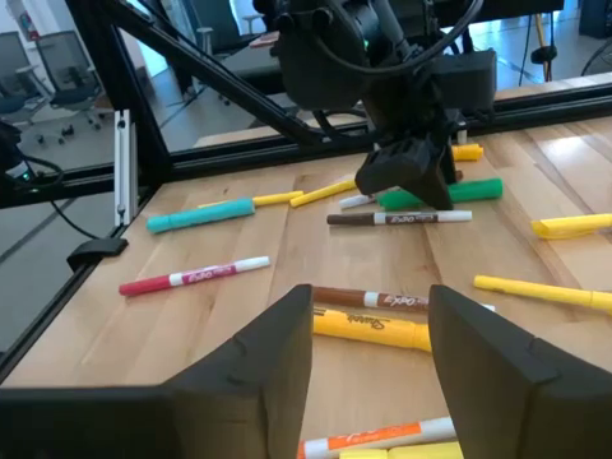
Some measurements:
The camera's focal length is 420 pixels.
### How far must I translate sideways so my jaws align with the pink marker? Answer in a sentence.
It's 0.163 m to the left.

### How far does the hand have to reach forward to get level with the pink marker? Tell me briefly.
Close to 0.229 m.

